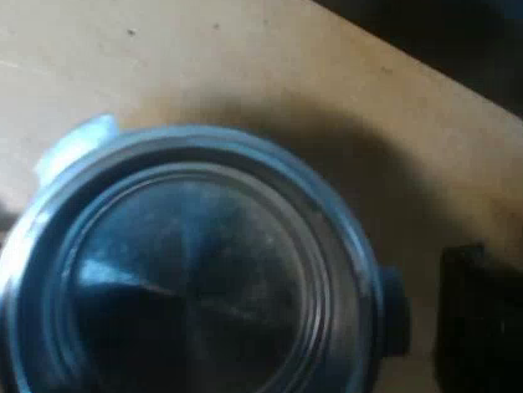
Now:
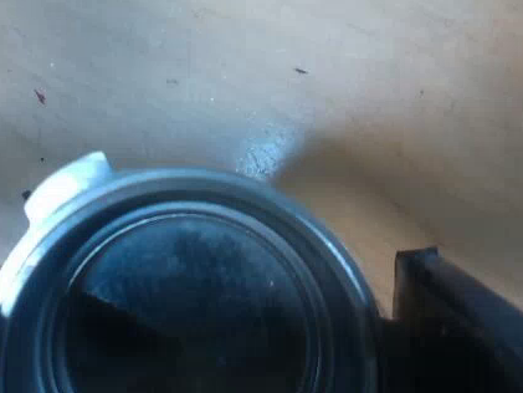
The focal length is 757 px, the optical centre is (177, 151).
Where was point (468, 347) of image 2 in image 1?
on the gripper
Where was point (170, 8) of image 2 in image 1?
hidden
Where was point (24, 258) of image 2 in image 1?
moved
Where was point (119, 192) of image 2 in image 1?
moved
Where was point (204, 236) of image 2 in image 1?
moved
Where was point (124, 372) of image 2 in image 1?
moved
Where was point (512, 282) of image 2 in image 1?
out of view
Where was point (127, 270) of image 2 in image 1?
moved
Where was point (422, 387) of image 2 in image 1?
on the gripper
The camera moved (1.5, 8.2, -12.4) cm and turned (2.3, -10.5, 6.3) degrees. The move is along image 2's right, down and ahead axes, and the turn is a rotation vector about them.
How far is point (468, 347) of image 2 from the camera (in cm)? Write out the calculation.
Match in image 1: it moves with the camera, so can't triangulate
Depth by eye ≈ 8.8 cm
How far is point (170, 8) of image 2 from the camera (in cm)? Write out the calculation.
Match in image 1: hidden, so can't triangulate
Depth by eye ≈ 28.1 cm
